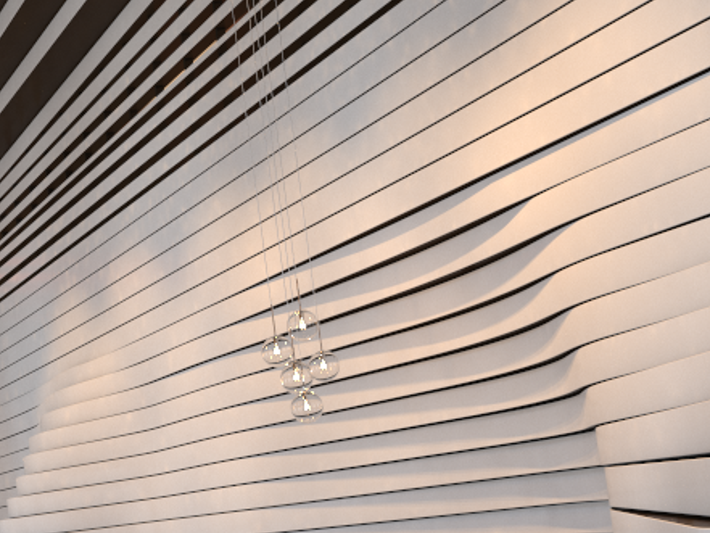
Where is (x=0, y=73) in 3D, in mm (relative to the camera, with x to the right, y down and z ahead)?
(-3168, -1734, 12772)

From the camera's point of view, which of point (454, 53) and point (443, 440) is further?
point (443, 440)

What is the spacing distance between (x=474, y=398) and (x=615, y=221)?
6.70 ft

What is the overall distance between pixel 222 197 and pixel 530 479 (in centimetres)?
297

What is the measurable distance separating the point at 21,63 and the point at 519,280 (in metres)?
6.88

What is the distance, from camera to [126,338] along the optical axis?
37.4 ft

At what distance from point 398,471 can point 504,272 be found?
191cm

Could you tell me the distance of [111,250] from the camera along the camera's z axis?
1158cm

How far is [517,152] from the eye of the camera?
6786mm

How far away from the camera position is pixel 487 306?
7.54 m

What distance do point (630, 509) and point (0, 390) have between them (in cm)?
1019

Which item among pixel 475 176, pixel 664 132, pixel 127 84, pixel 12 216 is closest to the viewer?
pixel 664 132

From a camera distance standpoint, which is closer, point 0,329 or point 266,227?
point 266,227

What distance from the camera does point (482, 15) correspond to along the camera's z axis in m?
7.03

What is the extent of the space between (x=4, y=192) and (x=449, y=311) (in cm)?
828

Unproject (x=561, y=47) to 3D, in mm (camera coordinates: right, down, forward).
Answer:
(870, -924, 6494)

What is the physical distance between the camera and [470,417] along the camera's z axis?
8380 millimetres

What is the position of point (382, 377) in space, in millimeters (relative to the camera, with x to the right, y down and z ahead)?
(162, 658, 8489)

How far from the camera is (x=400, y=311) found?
8.15 metres

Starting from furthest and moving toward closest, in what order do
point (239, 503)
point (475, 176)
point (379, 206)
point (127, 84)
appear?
point (127, 84) → point (239, 503) → point (379, 206) → point (475, 176)

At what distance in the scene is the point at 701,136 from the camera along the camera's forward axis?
578cm

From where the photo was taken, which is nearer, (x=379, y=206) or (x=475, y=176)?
(x=475, y=176)

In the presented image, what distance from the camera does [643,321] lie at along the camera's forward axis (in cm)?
600
